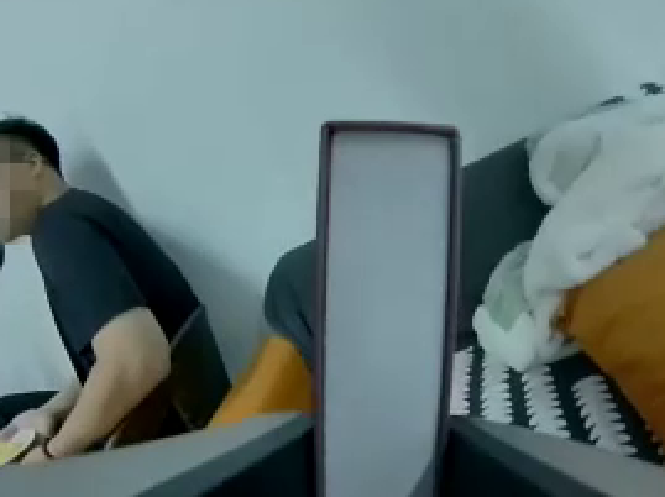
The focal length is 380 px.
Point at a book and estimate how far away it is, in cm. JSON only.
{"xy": [386, 349], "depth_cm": 9.2}
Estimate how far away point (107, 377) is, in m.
0.410
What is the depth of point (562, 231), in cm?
44.8
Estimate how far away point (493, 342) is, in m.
0.514
